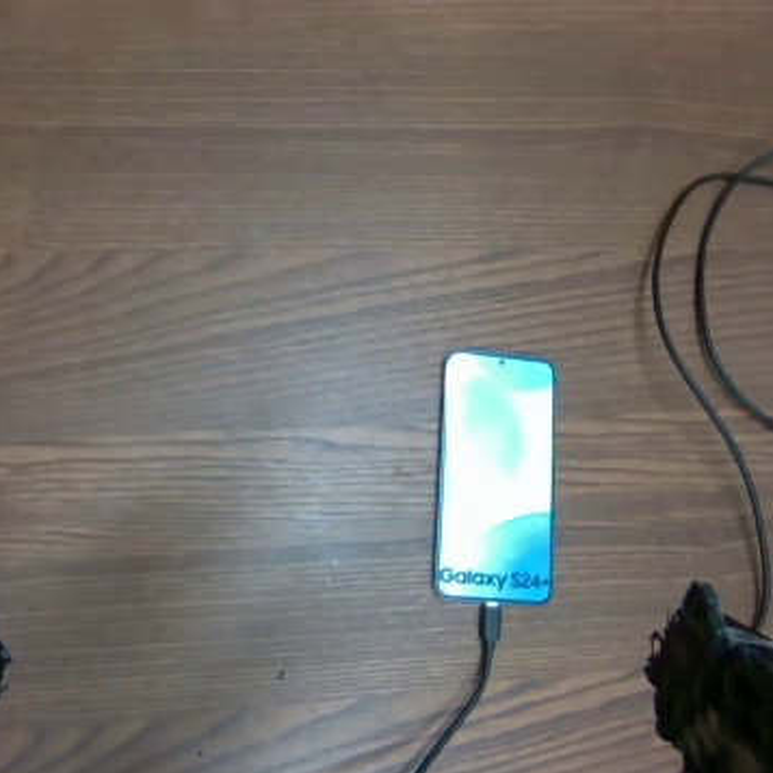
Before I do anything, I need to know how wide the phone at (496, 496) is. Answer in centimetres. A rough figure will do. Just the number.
7
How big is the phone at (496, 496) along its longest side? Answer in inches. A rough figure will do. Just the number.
6
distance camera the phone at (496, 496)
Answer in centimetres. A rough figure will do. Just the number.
45
